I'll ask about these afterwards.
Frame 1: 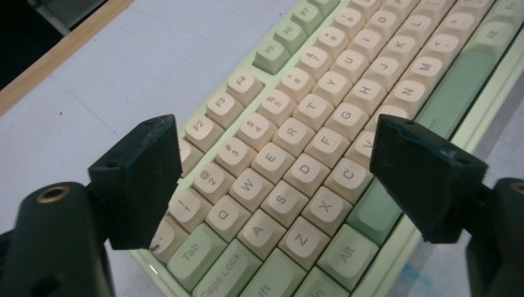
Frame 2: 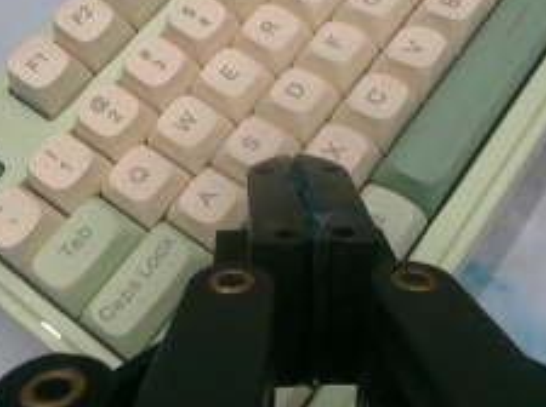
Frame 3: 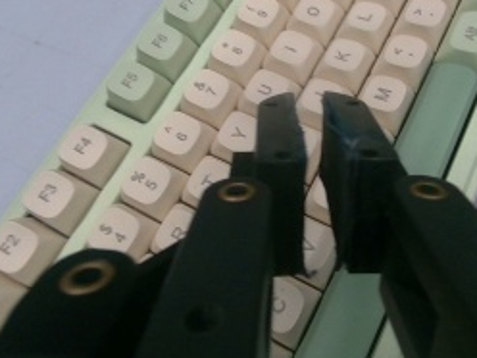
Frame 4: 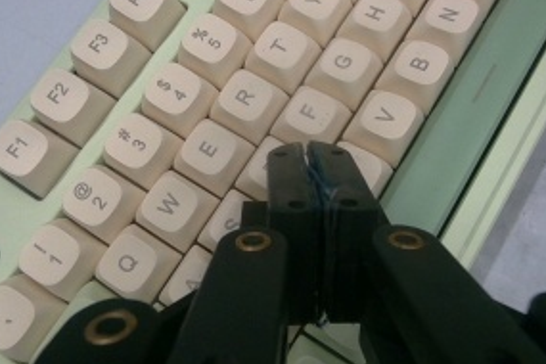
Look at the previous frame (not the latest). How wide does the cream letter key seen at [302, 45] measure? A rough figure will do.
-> 2 cm
